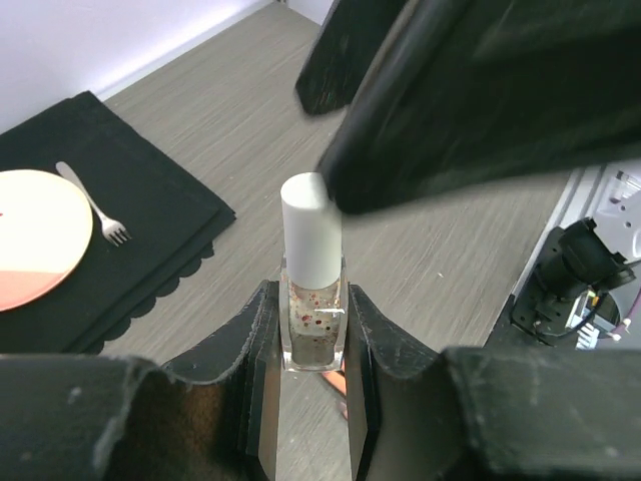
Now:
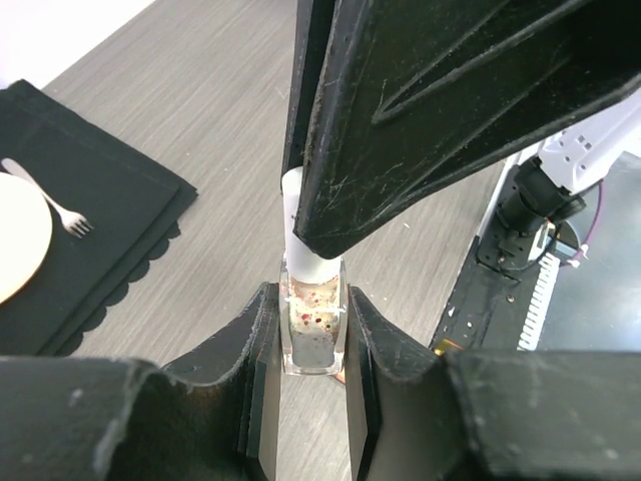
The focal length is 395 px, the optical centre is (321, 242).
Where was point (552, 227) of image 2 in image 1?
[593, 296]
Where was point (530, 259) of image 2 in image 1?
[568, 326]
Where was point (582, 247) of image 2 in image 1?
[624, 320]
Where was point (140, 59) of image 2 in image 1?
[198, 84]
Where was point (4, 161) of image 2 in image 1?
[58, 164]
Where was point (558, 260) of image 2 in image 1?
[597, 331]
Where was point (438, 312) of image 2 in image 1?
hidden
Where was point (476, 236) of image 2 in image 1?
[511, 295]
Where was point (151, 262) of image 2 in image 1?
[181, 279]
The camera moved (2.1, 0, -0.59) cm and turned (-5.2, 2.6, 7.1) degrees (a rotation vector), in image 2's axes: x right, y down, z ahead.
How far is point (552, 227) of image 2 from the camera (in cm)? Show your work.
In image 1: (593, 296)
Lens distortion: small
With the camera's turn undone = (593, 296) rotated by (5.2, -2.6, -7.1) degrees = (568, 227)
Parallax in x = 568 - 552 = 16 px
Pixels from centre = 568 - 321 = 247 px
Depth = (focal length · move right - pixels from centre · move ahead) / parallax = (395 · 2.1 - 247 · (-0.59)) / 16 = (829.5 - (-145.73)) / 16 = 975.23 / 16 = 61.0 cm
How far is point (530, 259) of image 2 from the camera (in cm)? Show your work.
In image 1: (568, 326)
Lens distortion: small
With the camera's turn undone = (568, 326) rotated by (5.2, -2.6, -7.1) degrees = (547, 259)
Parallax in x = 547 - 530 = 17 px
Pixels from centre = 547 - 321 = 226 px
Depth = (focal length · move right - pixels from centre · move ahead) / parallax = (395 · 2.1 - 226 · (-0.59)) / 17 = (829.5 - (-133.34)) / 17 = 962.84 / 17 = 56.6 cm
